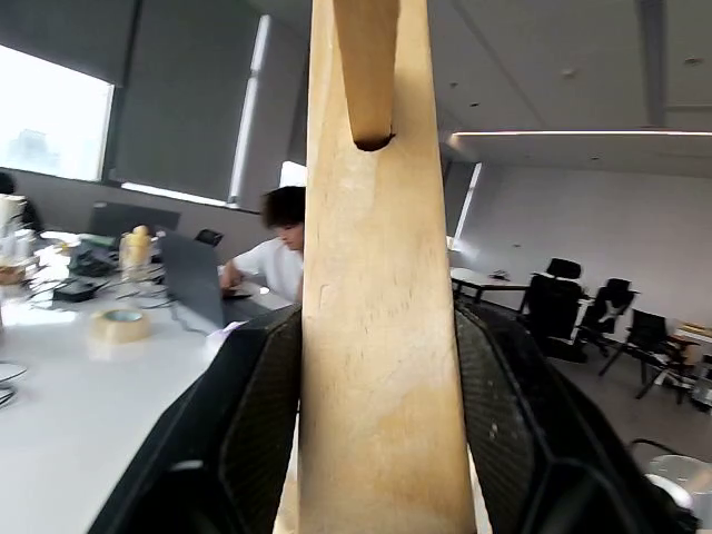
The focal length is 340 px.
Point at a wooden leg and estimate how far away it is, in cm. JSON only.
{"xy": [383, 312], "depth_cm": 8.3}
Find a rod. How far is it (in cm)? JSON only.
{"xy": [367, 67], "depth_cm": 6.9}
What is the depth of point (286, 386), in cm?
7.5
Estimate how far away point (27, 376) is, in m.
0.562
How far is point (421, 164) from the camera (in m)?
0.093
